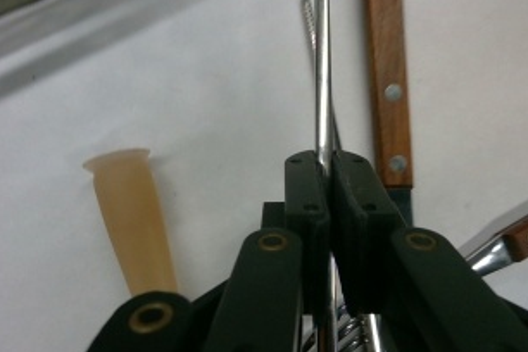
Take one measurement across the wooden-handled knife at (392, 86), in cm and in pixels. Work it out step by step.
Physical span: about 1.4 cm
Edges: (369, 88), (405, 86)
Span in the image = sqrt((405 - 369)^2 + (88 - 86)^2) = 36 px
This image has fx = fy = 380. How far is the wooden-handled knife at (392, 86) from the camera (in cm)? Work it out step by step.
Distance from the camera = focal length * physical span / span in the image = 380 * 1.4 / 36 = 14.8 cm
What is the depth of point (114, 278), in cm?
12.8
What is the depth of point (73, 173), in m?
0.129
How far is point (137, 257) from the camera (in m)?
0.119
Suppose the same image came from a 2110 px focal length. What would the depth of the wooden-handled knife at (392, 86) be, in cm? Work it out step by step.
Distance from the camera = focal length * physical span / span in the image = 2110 * 1.4 / 36 = 82.1 cm
